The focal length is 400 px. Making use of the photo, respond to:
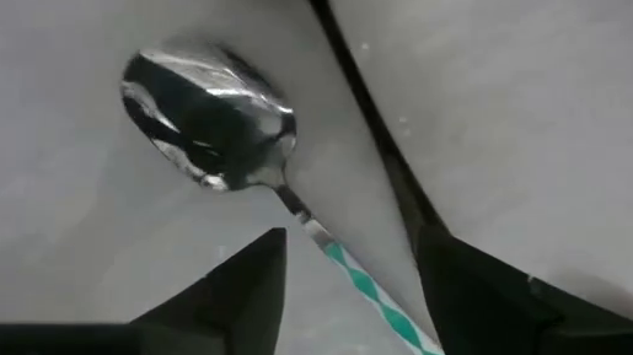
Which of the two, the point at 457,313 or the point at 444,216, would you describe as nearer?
the point at 457,313

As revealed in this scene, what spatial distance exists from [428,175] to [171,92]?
8.4 cm

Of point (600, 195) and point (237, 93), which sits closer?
point (237, 93)

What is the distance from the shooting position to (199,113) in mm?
107

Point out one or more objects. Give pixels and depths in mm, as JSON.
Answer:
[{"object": "dark spoon", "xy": [392, 159], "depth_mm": 130}]

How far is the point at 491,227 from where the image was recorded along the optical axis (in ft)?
0.473

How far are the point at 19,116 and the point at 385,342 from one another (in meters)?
0.150

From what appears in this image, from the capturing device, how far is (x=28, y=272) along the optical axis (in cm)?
13.5

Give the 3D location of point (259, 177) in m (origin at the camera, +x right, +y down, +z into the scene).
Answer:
(-0.018, 0.000, 0.124)

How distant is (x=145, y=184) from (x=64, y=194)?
0.026 meters

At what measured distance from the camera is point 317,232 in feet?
0.454

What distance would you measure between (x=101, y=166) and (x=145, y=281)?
0.044 metres

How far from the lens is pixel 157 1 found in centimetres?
10.7

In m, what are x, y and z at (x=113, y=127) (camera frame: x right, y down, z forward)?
(-0.061, -0.015, 0.119)

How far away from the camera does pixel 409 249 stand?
14.4cm

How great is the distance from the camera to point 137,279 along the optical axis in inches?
5.49

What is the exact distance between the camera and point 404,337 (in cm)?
15.7

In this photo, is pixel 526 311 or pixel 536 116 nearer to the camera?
pixel 526 311
